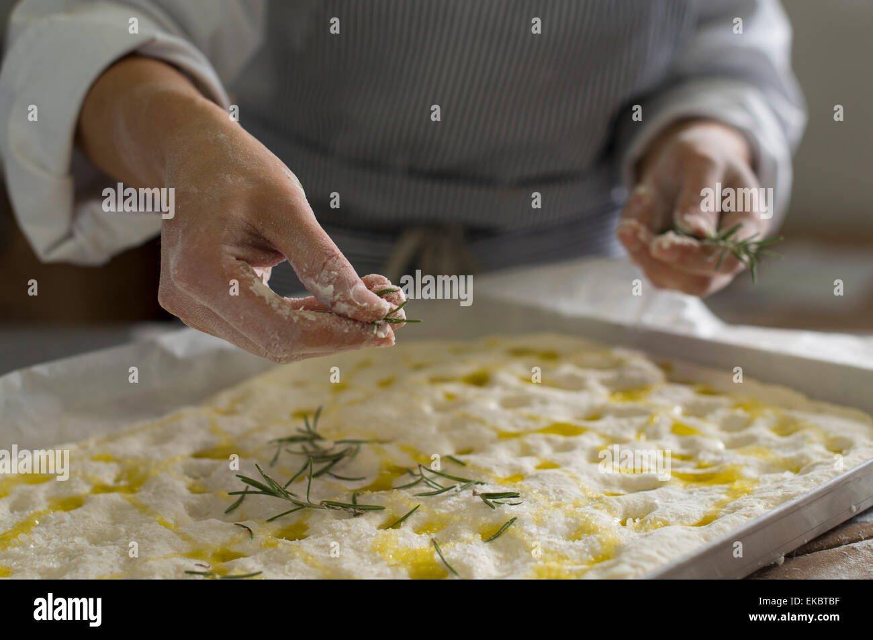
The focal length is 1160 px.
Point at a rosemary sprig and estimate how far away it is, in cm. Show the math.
Location: (295, 499)
Edge pixels: (238, 476), (384, 508)
Span in pixels = sqrt((384 - 238)^2 + (508 - 476)^2) = 149 px
Real span ≈ 6.0 cm
Distance = focal length * real span / span in pixels = 1160 * 6.0 / 149 = 46.7 cm
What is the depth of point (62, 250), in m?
0.610
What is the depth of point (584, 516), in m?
0.438
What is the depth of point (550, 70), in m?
0.699
